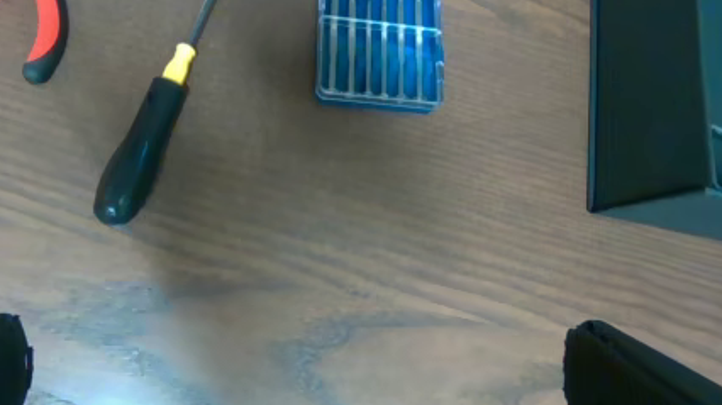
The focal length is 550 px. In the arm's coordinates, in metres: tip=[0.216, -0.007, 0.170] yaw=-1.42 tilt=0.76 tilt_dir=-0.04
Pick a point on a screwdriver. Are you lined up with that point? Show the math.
Screwdriver: at (131, 171)
Going straight down, the gripper lands at: (231, 325)
Gap right in the image ≈ -0.052 m
Gap up in the image ≈ 0.071 m
Image right, in the arm's axes = (cos(yaw), sin(yaw)) = (cos(-1.42), sin(-1.42)) = (0.150, -0.989)
Image up, in the arm's axes = (-sin(yaw), cos(yaw)) = (0.989, 0.150)
Move = gap right * image right + gap up * image up = -0.052 * (0.150, -0.989) + 0.071 * (0.989, 0.150) = (0.062, 0.062) m
Target = tip + move = (0.216, -0.007) + (0.062, 0.062) = (0.278, 0.055) m
Distance to move = sqrt(0.062^2 + 0.062^2) = 0.088 m
Lined up (within 0.02 m)? 0.088 >= 0.02, so no
